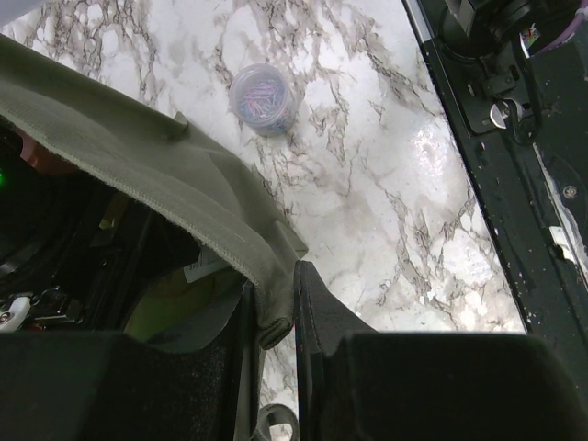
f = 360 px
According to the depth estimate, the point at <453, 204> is 36.5 centimetres from the camera.
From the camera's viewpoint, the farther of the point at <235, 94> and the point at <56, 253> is the point at <235, 94>.
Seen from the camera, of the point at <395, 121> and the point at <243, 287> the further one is the point at <395, 121>.
